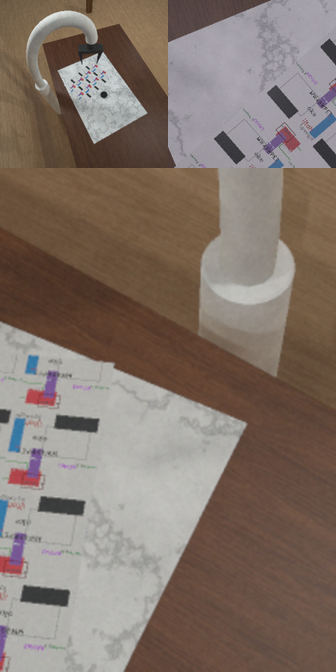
point [215, 162] depth value: 38 cm
point [289, 84] depth value: 36 cm
point [185, 55] depth value: 39 cm
point [314, 44] depth value: 35 cm
point [289, 84] ↔ point [215, 162] distance: 12 cm
est. distance point [185, 55] to point [314, 44]: 15 cm
